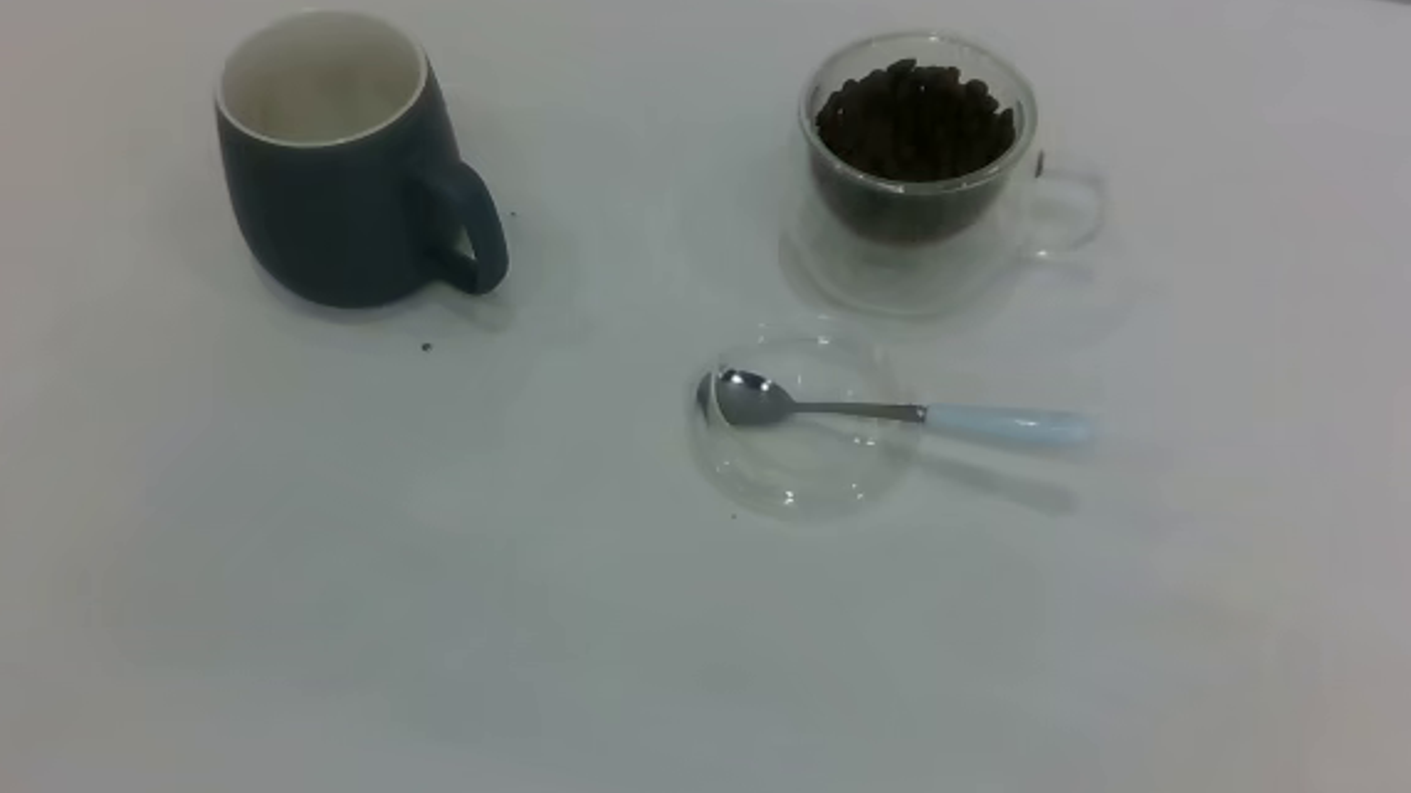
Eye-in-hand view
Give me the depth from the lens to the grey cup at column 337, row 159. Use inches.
Roughly 21.4 inches.
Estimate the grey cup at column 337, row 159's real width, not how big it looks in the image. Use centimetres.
About 9.3 centimetres.
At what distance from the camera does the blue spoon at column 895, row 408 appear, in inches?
22.6 inches, roughly.
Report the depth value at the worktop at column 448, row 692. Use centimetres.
I'd estimate 52.0 centimetres.
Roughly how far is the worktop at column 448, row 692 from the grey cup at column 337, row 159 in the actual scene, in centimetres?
It's about 19.6 centimetres.
